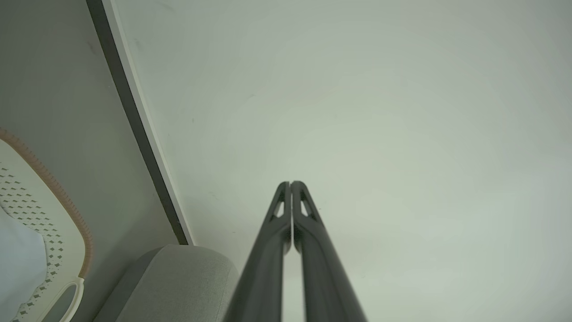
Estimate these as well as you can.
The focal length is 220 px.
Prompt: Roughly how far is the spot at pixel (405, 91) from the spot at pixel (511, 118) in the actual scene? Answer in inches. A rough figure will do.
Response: 13

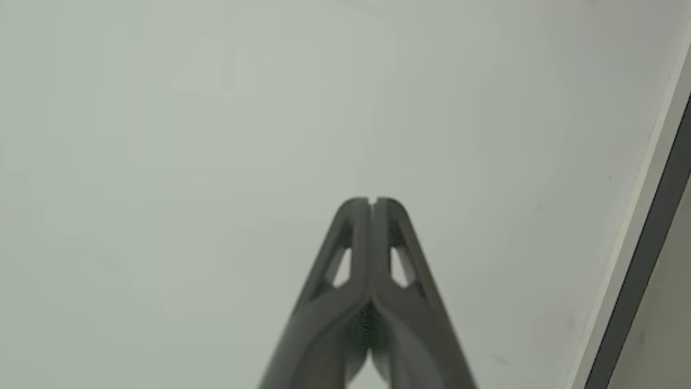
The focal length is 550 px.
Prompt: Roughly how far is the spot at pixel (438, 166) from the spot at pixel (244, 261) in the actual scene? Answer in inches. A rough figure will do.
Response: 11

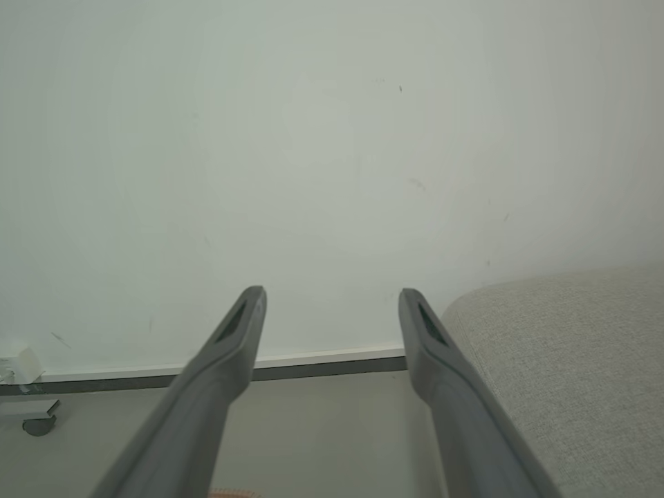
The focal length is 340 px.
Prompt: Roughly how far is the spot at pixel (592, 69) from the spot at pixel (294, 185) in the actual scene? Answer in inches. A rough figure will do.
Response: 21

